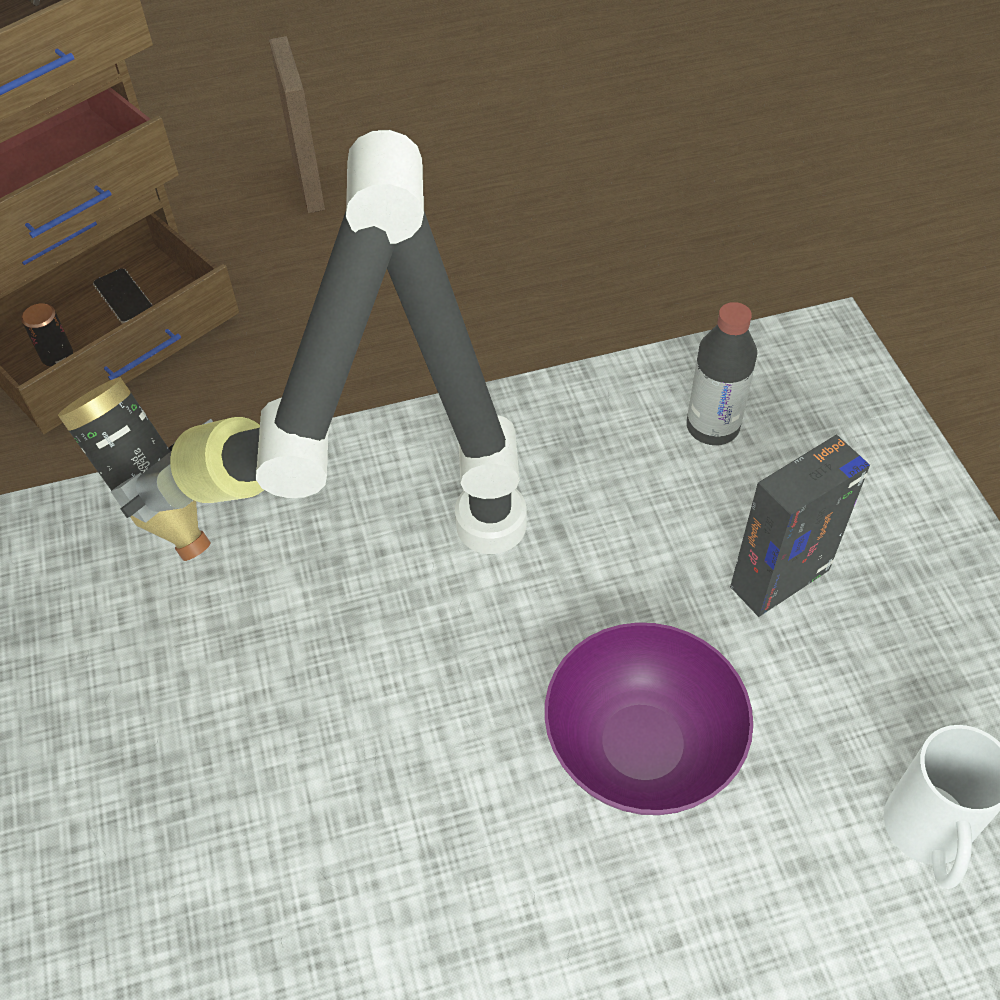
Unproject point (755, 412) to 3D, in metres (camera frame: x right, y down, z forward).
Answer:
(0.268, -0.092, 1.243)

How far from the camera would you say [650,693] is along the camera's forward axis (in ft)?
3.44

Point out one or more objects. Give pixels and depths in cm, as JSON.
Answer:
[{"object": "box", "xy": [797, 524], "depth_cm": 98.8}, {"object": "bowl", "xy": [648, 718], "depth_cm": 103.8}]

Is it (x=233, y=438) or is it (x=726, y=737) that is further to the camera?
(x=726, y=737)

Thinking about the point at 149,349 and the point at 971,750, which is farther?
the point at 149,349

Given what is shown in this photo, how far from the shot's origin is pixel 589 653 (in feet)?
3.38

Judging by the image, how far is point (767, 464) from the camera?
120.3 cm

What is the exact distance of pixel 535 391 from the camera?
1.27m

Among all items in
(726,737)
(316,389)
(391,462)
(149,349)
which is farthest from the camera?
(149,349)

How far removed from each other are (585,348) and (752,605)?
55.35 inches

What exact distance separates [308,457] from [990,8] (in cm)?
295.7

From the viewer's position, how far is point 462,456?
3.471 ft

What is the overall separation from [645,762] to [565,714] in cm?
8.0

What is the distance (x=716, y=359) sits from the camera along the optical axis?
1.12 m

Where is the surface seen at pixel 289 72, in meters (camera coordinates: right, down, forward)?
(-0.440, -0.893, 2.470)

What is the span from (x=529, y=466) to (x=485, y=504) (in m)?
0.12

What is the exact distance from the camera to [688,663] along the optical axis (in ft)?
3.40

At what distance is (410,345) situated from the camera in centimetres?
245.5
